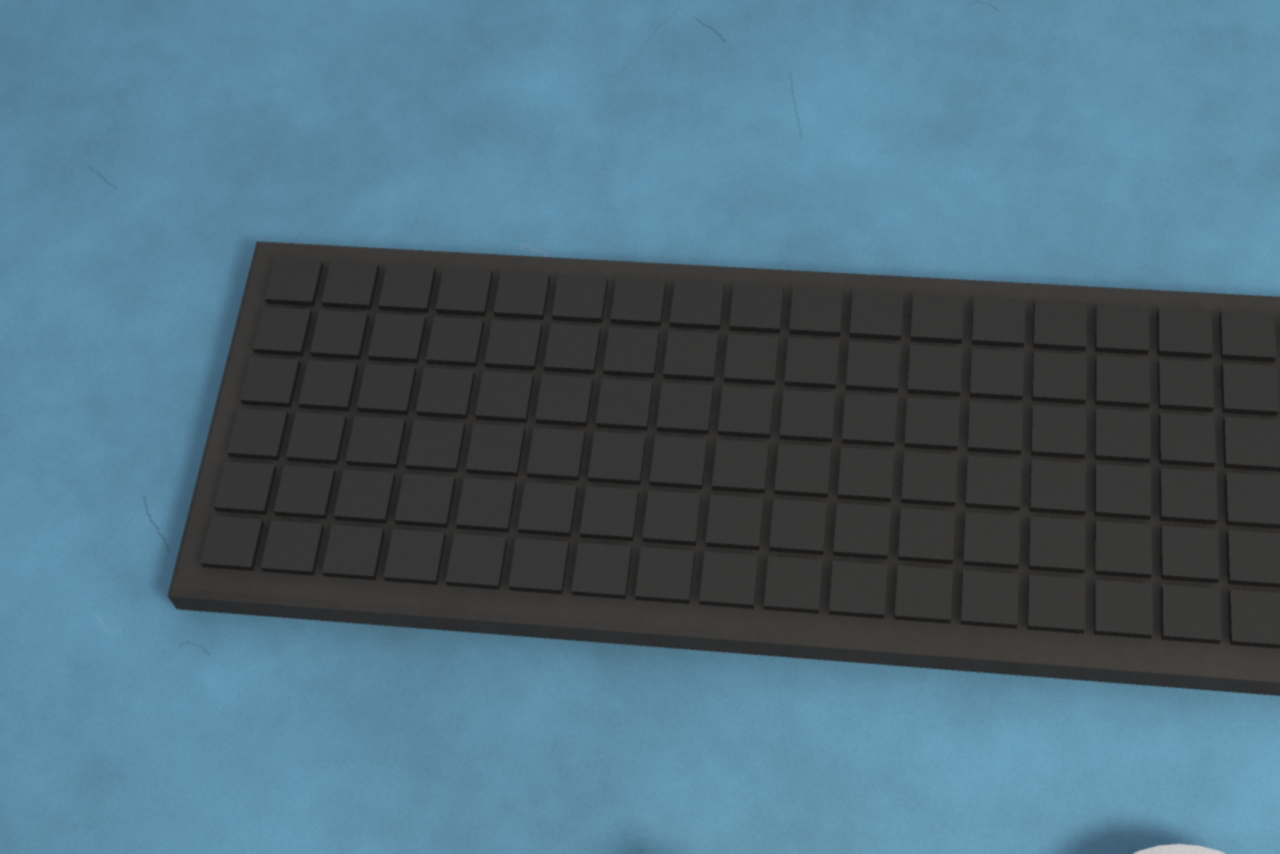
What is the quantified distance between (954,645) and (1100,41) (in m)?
0.24

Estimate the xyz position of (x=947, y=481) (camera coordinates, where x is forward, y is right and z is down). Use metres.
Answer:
(0.581, 0.092, 0.016)

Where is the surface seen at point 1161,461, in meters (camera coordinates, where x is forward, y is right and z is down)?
(0.580, 0.156, 0.010)

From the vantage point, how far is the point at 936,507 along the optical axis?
1.903 feet

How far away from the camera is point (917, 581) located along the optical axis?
566mm

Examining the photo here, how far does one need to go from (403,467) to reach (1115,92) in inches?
10.91

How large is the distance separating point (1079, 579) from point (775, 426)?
103 mm

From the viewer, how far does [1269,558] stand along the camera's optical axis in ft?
1.84

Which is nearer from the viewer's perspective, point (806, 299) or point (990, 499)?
point (990, 499)

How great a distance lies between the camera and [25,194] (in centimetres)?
68.1

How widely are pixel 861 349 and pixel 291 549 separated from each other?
0.19 metres

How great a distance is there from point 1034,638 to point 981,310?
0.11 meters

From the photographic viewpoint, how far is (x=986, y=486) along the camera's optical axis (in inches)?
22.79

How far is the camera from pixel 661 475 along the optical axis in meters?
0.59

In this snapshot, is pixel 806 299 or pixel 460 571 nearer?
pixel 460 571

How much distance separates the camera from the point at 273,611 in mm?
588

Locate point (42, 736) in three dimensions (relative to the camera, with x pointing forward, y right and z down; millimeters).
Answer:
(581, -179, 93)

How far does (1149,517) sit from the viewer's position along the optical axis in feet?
1.88

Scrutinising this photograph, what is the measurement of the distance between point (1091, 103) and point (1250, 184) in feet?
0.20

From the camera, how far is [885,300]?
0.61 meters
